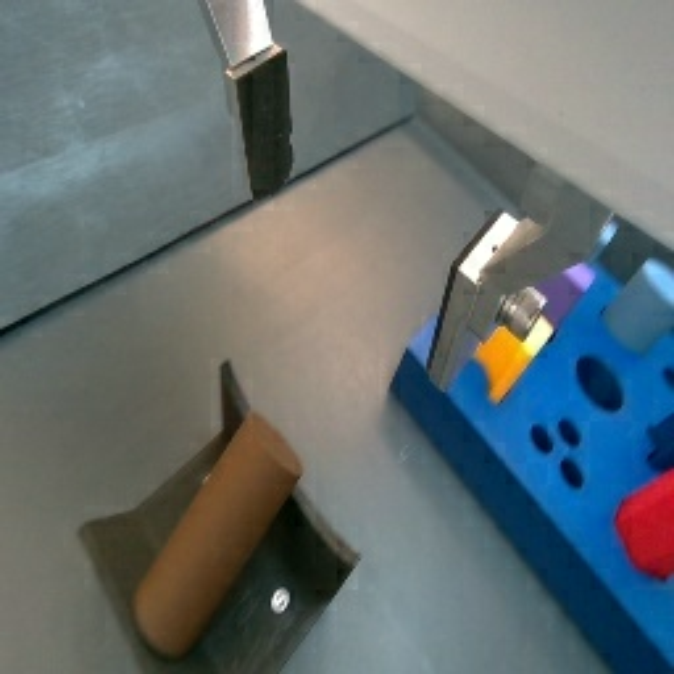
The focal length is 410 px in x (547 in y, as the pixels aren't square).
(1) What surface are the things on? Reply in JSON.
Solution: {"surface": "smooth grey surface"}
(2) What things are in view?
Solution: In view are a gripper's two fingers, a brown peg in a dark curved holder, and a blue board with holes and colourful pieces.
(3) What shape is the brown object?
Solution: The brown object is a cylinder.
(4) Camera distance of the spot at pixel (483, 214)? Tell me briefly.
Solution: Close to 50.4cm.
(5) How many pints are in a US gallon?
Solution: 8 pints
